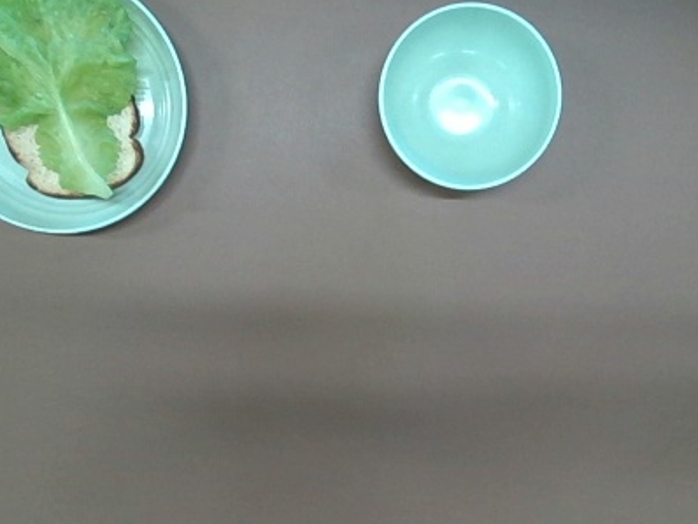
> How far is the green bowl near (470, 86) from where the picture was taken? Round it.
~54cm
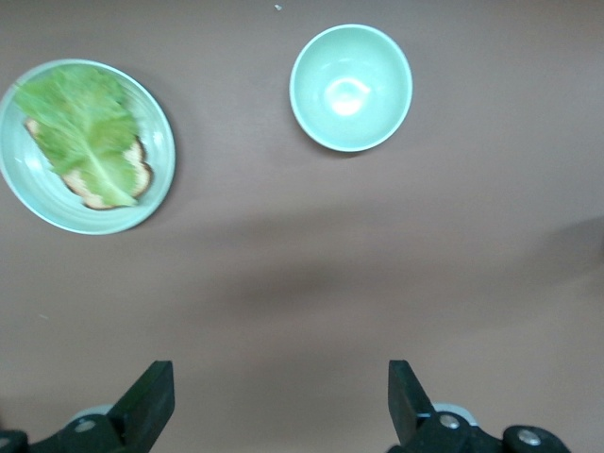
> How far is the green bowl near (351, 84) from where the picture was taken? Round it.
~44cm
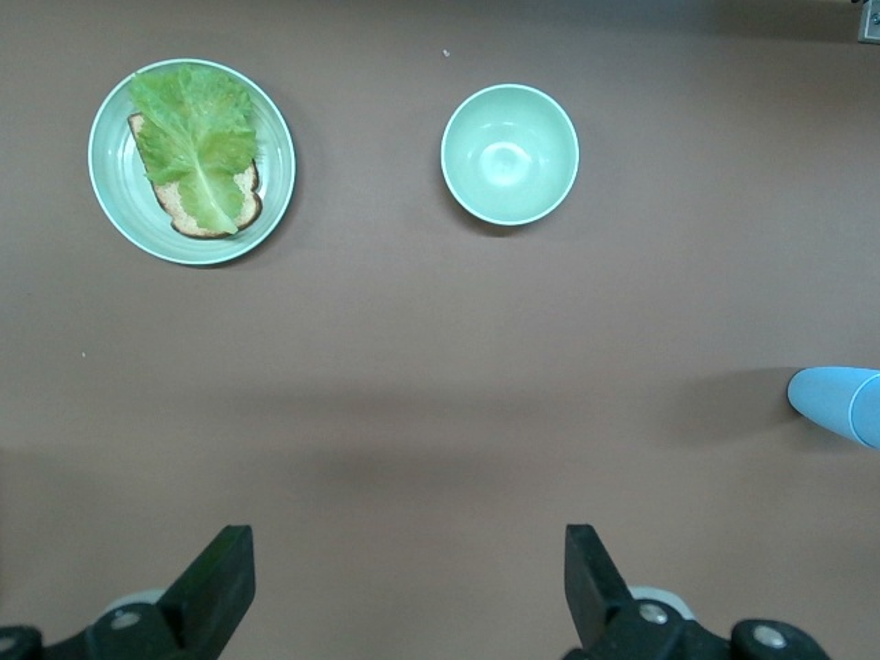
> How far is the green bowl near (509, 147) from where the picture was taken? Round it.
~55cm
